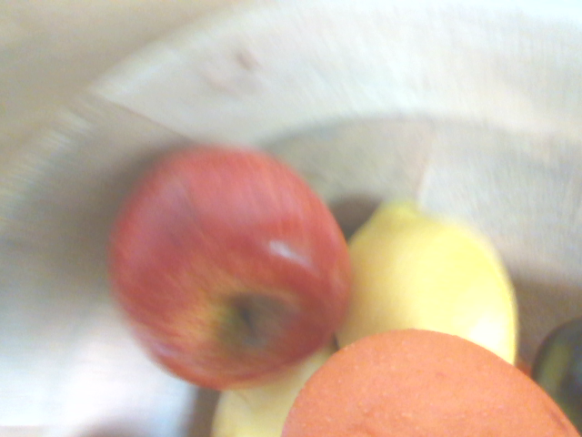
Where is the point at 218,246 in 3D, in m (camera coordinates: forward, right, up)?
(0.157, -0.021, -0.009)

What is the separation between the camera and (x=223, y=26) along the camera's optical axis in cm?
17.4

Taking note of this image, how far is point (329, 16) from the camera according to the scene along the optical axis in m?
0.176

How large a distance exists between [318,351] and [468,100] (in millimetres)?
102

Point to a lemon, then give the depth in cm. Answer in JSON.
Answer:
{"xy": [427, 278], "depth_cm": 18.5}

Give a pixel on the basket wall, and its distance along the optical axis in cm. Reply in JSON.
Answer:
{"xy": [364, 82], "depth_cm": 19.2}

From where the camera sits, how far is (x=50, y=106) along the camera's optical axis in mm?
310

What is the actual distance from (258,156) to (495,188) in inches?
3.76

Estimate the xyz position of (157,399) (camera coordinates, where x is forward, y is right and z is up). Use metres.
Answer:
(0.231, -0.056, -0.077)

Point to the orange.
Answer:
[427, 387]

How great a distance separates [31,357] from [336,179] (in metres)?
0.130

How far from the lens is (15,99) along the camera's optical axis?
0.312 metres

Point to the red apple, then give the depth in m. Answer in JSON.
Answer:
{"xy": [228, 268], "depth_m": 0.158}

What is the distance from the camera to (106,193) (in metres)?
0.193

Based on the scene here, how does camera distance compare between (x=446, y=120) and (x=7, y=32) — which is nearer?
(x=446, y=120)

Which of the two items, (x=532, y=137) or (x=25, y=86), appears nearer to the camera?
(x=532, y=137)

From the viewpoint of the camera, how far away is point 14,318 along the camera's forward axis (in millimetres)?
190

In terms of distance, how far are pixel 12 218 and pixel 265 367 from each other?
0.095 metres

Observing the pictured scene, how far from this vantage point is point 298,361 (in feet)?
0.612

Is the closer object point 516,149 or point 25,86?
point 516,149

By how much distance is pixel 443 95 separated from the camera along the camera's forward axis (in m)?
0.193
